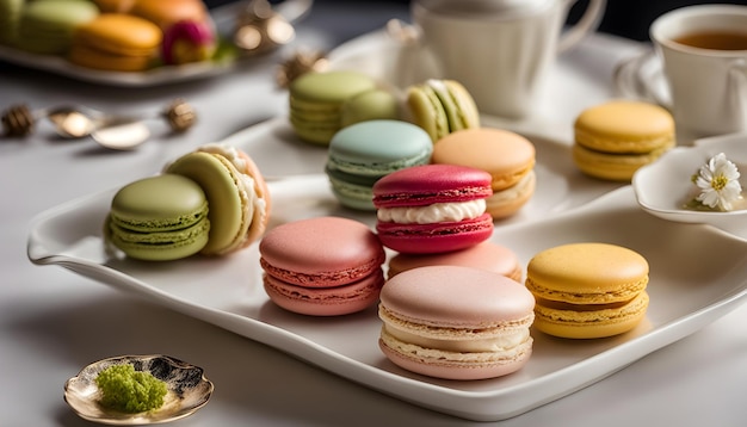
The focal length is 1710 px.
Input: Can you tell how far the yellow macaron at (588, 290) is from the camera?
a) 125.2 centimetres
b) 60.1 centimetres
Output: b
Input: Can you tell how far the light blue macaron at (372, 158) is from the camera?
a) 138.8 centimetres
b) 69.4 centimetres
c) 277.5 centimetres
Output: b
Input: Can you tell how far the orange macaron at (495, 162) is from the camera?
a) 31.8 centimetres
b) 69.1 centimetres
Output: b
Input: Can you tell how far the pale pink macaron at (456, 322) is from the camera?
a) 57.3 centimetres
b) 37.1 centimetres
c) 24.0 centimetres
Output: a
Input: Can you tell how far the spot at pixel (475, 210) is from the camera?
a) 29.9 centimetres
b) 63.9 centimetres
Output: b
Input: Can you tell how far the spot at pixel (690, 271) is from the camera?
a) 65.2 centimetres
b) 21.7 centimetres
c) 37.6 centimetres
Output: a
